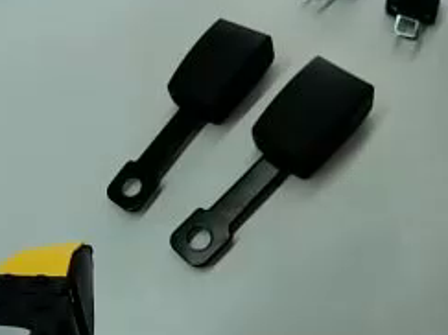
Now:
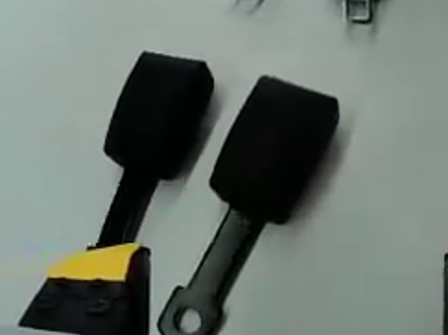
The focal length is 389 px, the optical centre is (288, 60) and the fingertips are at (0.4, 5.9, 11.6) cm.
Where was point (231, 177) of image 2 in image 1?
[272, 127]
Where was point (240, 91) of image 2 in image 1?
[295, 66]
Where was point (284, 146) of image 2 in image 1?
[322, 111]
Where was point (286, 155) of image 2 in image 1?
[322, 118]
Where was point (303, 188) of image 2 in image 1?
[331, 154]
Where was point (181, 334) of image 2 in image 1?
[190, 248]
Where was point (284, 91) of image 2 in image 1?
[332, 71]
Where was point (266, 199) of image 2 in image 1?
[296, 155]
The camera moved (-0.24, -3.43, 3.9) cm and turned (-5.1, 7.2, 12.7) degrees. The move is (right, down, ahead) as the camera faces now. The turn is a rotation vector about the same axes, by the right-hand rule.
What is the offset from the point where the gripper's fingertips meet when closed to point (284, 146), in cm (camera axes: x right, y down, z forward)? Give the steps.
Match in image 1: (322, 111)
Lens distortion: small
With the camera's turn undone = (322, 111) rotated by (5.1, -7.2, -12.7) degrees = (280, 73)
Parallax in y = 73 - 146 = -73 px
Pixels from centre = 73 - 60 = 13 px
Depth = (focal length * move down - pixels from centre * move ahead) / parallax = (389 * (-3.43) - 13 * 3.9) / (-73) = (-1334.27 - 50.7) / (-73) = -1384.97 / (-73) = 19.0 cm
Right of the camera = (x - centre x) * depth / focal length = (284 - 288) * 19.0 / 389 = -0.2 cm
Down from the camera = (y - centre y) * depth / focal length = (146 - 60) * 19.0 / 389 = 4.2 cm
Offset = (right, down, depth) - fingertips = (-0.2, 4.2, 19.0) - (0.4, 5.9, 11.6) = (-0.6, -1.7, 7.4) cm
Would the fingertips close on that exact spot? no
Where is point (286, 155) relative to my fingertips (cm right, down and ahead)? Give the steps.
Match in image 1: (322, 118)
Lens distortion: small
With the camera's turn undone = (322, 118) rotated by (5.1, -7.2, -12.7) degrees = (281, 80)
Parallax in y = 80 - 155 = -75 px
Pixels from centre = 80 - 60 = 20 px
Depth = (focal length * move down - pixels from centre * move ahead) / parallax = (389 * (-3.43) - 20 * 3.9) / (-75) = (-1334.27 - 78) / (-75) = -1412.27 / (-75) = 18.8 cm
Right of the camera = (x - centre x) * depth / focal length = (286 - 288) * 18.8 / 389 = -0.1 cm
Down from the camera = (y - centre y) * depth / focal length = (155 - 60) * 18.8 / 389 = 4.6 cm
Offset = (right, down, depth) - fingertips = (-0.1, 4.6, 18.8) - (0.4, 5.9, 11.6) = (-0.5, -1.3, 7.2) cm
Would the fingertips close on that exact spot? no
